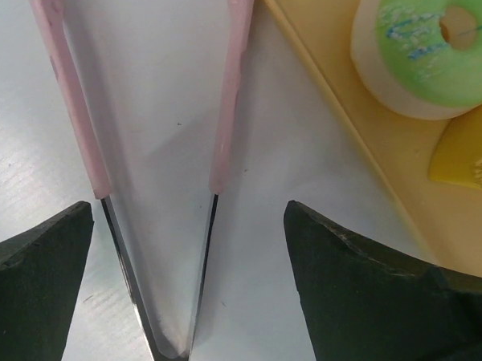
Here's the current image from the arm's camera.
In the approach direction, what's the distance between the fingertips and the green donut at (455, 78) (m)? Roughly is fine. Still 0.03 m.
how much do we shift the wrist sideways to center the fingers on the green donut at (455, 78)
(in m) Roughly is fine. 0.10 m right.
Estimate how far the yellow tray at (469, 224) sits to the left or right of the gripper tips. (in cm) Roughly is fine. Probably 14 cm right.
